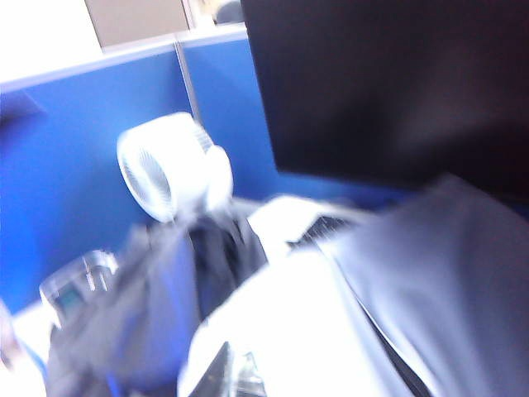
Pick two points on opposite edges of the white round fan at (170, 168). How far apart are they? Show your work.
True size ~ 22.8 cm
Edge pixels: (126, 183), (223, 151)
Size in the image = sqrt((223 - 126)**2 + (183 - 151)**2) = 102 px
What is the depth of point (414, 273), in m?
0.392
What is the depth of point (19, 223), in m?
0.734
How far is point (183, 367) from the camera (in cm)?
47.6
